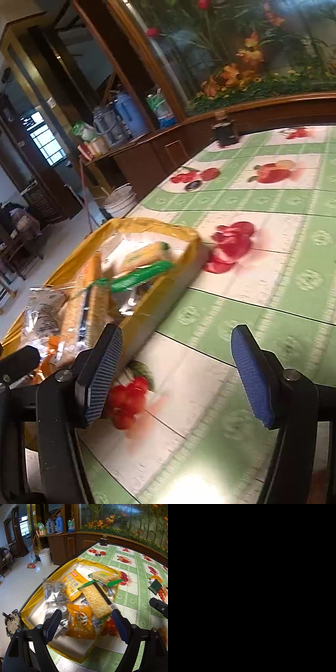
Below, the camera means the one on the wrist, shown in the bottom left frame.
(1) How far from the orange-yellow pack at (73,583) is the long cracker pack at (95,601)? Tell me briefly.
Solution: approx 96 millimeters
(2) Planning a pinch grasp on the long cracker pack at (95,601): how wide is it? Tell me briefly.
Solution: The long cracker pack at (95,601): about 44 millimeters.
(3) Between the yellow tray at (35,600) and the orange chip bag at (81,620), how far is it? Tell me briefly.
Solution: ~138 millimeters
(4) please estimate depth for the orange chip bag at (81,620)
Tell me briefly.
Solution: The depth is 161 millimeters.
